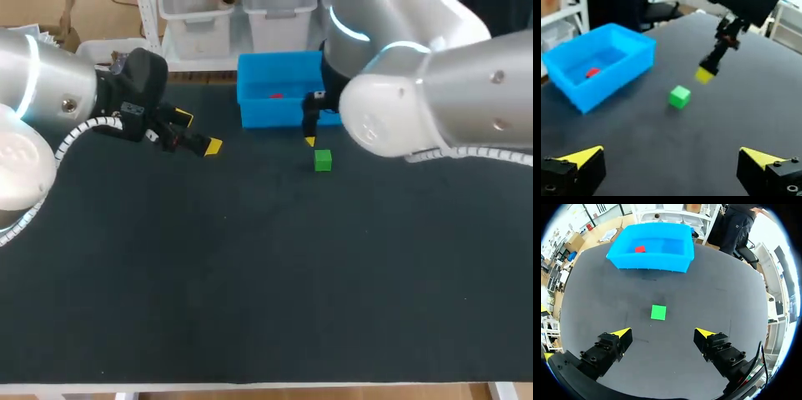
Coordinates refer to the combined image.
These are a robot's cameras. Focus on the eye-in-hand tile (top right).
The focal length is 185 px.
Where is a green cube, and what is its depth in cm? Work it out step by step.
Location: (680, 97)
Opposite edges: (673, 106), (685, 87)
Apparent size = √((685 - 673)² + (106 - 87)²) = 22 px
Actual size ≈ 4.4 cm
Depth = focal length · actual size / apparent size = 185 · 4.4 / 22 = 37.0 cm
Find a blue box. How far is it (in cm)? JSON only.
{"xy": [594, 91], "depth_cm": 32.7}
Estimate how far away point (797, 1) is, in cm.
209.7
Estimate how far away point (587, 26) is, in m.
1.448
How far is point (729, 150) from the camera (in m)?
0.305
